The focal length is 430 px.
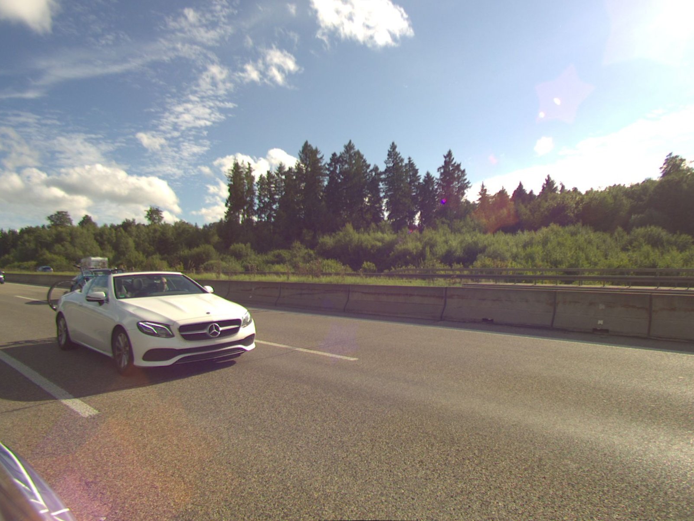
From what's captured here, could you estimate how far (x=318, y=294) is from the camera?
572 inches

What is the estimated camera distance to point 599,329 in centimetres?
854

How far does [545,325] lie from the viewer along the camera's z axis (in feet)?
30.4

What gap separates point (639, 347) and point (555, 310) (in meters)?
1.85

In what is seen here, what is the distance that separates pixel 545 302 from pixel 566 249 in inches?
2574

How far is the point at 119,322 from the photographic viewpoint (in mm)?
7041

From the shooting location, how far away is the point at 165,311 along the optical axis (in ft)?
24.2

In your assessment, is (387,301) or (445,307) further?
(387,301)

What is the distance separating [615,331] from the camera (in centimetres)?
826

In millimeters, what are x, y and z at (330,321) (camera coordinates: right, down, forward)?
(-421, 1613, 11811)

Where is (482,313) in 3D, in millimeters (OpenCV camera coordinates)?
(3288, 1247, 10329)

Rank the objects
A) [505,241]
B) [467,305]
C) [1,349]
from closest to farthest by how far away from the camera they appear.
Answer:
1. [1,349]
2. [467,305]
3. [505,241]

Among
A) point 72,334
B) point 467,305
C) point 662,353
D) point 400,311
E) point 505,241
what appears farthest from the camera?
point 505,241

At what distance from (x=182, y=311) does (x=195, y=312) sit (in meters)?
0.33

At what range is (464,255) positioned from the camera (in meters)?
66.1

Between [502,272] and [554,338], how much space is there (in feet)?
69.0

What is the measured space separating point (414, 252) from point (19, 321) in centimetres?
6504

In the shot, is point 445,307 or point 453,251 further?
point 453,251

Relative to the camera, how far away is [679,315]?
25.2ft

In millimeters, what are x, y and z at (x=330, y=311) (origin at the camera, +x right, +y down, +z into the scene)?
(-503, 1569, 13782)

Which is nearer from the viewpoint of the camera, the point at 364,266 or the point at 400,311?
the point at 400,311

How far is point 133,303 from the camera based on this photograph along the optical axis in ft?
24.1

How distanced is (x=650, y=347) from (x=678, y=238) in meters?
71.1
